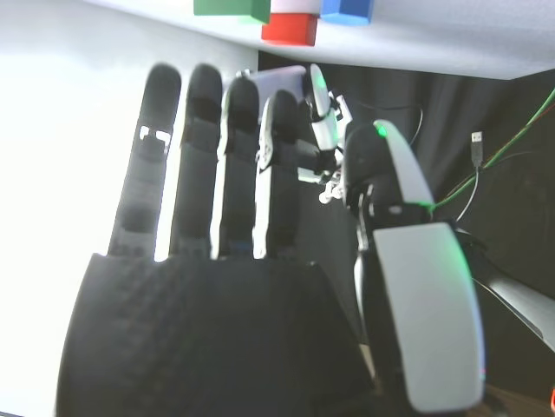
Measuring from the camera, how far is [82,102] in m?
0.472

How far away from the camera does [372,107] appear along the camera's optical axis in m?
0.965

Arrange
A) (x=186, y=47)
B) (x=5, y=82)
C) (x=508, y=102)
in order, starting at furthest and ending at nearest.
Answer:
(x=508, y=102)
(x=186, y=47)
(x=5, y=82)

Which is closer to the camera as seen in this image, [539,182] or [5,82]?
[5,82]

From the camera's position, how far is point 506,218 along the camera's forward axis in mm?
938

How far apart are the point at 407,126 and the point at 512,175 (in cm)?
36.3

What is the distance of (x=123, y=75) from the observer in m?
0.497

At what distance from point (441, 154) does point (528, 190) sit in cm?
28.8

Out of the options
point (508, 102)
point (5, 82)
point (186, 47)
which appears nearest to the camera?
point (5, 82)

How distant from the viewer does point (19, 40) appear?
1.302 feet

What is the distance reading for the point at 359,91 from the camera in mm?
965

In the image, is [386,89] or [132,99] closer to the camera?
[132,99]

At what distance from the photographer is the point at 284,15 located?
32.9 centimetres

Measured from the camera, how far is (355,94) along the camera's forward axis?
38.33 inches

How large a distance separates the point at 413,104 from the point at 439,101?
2.99 inches

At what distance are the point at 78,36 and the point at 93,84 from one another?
0.070 metres

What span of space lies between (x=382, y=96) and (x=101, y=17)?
31.33 inches

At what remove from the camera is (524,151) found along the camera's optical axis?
853 millimetres

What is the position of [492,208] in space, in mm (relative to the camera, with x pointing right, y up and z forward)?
(685, 71, 948)

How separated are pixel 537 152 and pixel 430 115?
12.94 inches

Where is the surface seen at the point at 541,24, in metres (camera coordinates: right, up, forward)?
(0.239, 0.192, 0.257)

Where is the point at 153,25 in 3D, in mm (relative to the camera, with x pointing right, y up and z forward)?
(-237, 361, 501)

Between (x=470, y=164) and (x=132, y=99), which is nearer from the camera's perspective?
(x=132, y=99)
